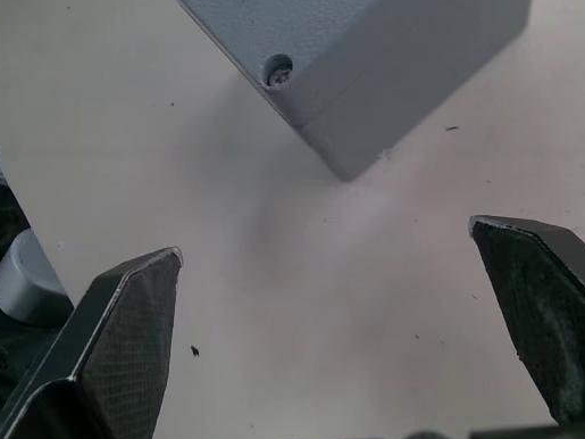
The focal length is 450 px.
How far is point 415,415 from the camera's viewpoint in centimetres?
11.9

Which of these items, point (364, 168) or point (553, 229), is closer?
point (553, 229)

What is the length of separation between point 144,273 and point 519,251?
70mm

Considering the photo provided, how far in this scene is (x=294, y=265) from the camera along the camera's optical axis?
0.481ft

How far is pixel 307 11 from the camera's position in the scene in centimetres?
9.8

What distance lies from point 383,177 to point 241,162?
0.175 feet

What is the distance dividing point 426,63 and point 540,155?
0.044 metres

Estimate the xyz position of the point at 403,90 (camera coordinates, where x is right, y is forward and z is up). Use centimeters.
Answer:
(3.1, 12.3, 3.6)

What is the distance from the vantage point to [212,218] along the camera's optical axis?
163mm

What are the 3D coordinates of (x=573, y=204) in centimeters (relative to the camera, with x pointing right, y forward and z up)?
(7.8, 12.3, 0.4)

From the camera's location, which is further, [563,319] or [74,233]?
[74,233]

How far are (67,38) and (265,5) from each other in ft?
0.554

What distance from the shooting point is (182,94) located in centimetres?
18.6

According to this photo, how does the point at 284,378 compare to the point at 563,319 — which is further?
the point at 284,378

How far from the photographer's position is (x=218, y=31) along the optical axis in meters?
0.107

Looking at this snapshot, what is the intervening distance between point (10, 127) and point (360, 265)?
0.191m

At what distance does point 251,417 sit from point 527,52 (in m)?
0.143

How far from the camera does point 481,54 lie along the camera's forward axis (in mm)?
134

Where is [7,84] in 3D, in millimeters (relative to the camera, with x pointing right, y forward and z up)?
(-150, 232, 71)

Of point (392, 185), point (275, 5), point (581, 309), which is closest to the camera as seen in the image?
point (581, 309)

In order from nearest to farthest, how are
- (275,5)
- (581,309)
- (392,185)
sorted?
1. (581,309)
2. (275,5)
3. (392,185)

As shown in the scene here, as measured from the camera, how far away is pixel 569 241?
76mm

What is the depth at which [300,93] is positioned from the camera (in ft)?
0.327
